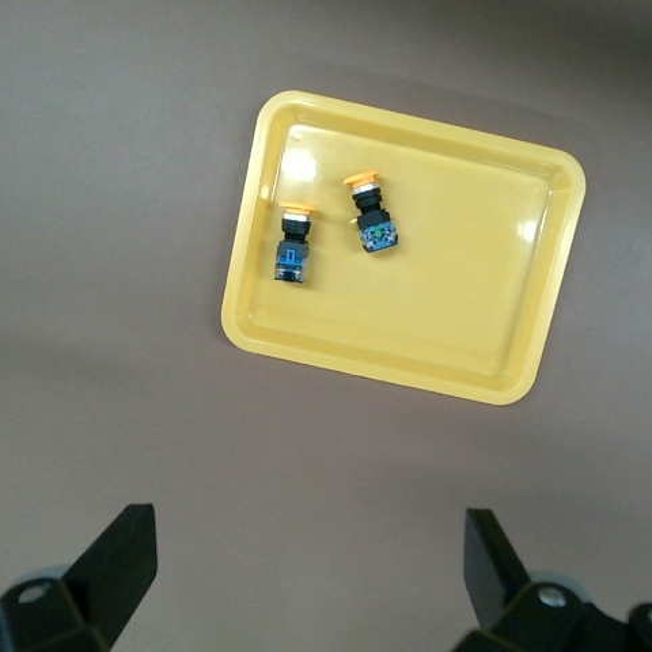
The scene depth at the yellow tray is 56.6cm.
The yellow tray is approximately 33.1cm in width.
